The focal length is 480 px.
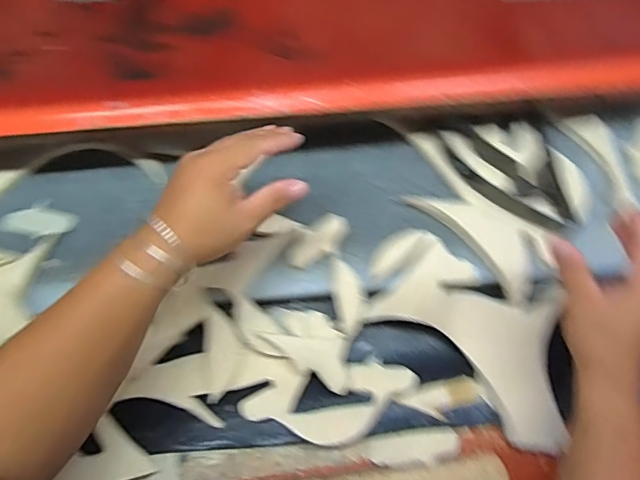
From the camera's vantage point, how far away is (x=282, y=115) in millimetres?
455

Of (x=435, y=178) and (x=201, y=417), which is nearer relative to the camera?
(x=201, y=417)

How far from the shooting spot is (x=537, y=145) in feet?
1.666

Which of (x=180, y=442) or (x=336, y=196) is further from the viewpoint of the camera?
(x=336, y=196)

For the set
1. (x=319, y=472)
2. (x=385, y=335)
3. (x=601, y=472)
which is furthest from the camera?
(x=385, y=335)

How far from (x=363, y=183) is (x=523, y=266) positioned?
19.2 cm

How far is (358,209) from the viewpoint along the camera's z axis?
1.788ft

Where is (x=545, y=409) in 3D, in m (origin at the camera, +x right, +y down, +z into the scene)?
(0.215, 0.162, 0.454)

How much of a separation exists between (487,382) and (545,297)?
0.106 metres

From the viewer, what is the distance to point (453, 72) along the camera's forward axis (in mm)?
470

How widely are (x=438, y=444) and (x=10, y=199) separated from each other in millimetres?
515

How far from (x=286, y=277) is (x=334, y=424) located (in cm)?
15.0

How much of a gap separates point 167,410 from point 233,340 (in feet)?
0.304

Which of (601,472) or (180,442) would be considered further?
(180,442)

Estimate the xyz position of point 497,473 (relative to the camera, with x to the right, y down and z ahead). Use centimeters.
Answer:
(16.3, 21.4, 43.6)

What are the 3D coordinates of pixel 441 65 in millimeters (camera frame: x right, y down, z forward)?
(119, -172, 469)

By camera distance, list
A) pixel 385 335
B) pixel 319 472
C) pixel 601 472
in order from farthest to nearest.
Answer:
pixel 385 335, pixel 319 472, pixel 601 472

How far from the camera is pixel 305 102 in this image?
0.455 m

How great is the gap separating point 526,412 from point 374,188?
0.275m

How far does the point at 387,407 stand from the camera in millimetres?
471

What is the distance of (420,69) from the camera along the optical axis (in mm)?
462

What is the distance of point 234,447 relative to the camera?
45.9cm

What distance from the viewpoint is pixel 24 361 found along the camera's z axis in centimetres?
32.9
